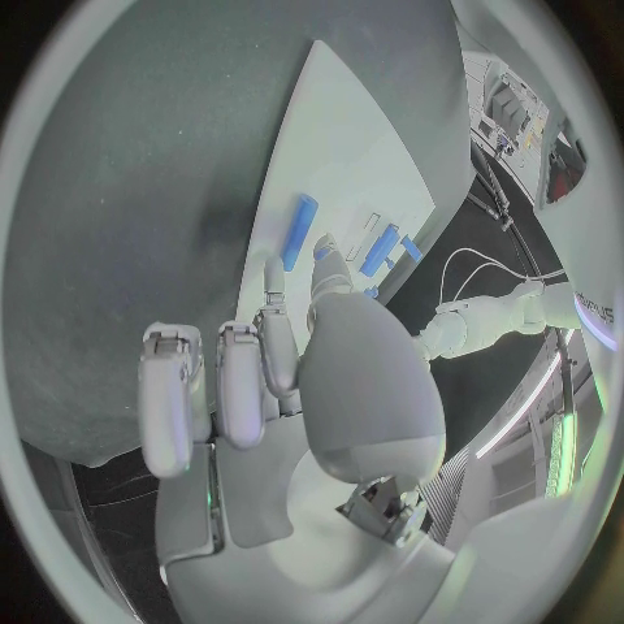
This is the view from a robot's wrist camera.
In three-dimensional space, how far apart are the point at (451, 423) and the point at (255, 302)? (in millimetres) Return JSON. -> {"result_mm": 1170}
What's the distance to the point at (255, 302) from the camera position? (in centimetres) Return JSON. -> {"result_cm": 17}
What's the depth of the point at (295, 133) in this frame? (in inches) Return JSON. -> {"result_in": 3}
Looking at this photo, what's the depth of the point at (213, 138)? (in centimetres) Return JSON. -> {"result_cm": 6}
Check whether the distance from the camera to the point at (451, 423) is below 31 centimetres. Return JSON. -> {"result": false}
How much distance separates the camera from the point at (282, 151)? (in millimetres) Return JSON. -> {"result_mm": 84}
